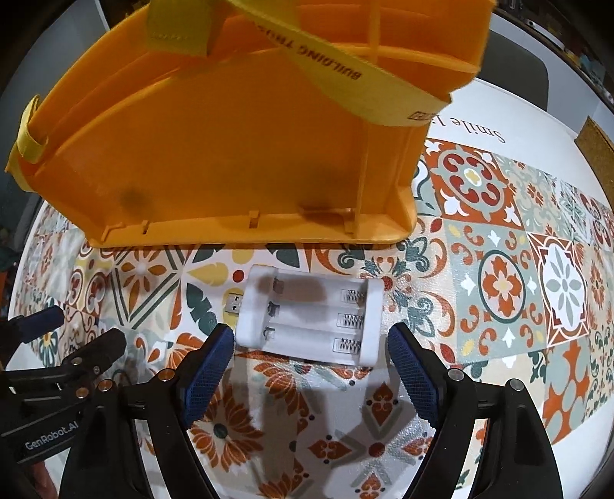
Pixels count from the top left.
the surface at 385,343 depth from viewpoint: 12.3 centimeters
the surface at 234,329 distance from lens: 13.3 centimeters
point-to-point distance the surface at 362,215–the surface at 393,206: 1.9 centimeters
the surface at 295,389 camera distance: 11.7 centimeters
the surface at 131,323 z distance from camera: 13.9 centimeters
distance between the surface at 234,329 and the surface at 131,323: 9.2 centimeters
